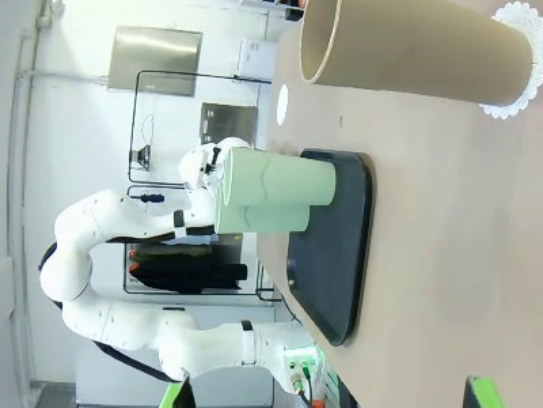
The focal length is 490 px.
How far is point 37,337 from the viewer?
433.6cm

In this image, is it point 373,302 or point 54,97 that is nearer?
point 373,302

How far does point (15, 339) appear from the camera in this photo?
13.177 ft

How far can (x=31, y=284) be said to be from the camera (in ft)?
14.01

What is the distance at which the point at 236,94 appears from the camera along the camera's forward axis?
447.3cm

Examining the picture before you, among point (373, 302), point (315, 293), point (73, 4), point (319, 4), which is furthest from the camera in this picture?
point (73, 4)

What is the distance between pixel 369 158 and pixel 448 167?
193mm

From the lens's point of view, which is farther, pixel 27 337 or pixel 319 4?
pixel 27 337

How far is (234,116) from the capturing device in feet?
14.71

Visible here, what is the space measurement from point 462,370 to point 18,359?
4.65 m

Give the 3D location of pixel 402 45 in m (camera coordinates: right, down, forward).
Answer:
(0.080, -0.101, 0.293)

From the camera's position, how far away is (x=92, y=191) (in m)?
4.28

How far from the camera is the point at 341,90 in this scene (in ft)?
2.42

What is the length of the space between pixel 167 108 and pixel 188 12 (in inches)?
35.98

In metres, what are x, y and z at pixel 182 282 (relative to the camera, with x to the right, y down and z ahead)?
(-0.840, 0.717, 4.526)

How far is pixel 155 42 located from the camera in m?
4.29

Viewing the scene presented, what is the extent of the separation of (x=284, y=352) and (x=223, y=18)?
389.0cm

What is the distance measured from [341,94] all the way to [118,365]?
14.291 feet

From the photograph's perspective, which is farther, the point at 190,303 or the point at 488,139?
the point at 190,303

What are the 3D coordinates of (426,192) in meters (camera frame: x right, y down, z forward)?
(0.152, -0.013, 0.469)

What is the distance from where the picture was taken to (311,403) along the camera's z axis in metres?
1.08

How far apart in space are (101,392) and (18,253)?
61.29 inches

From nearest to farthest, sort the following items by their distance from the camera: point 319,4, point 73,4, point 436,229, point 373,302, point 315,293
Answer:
1. point 319,4
2. point 436,229
3. point 373,302
4. point 315,293
5. point 73,4
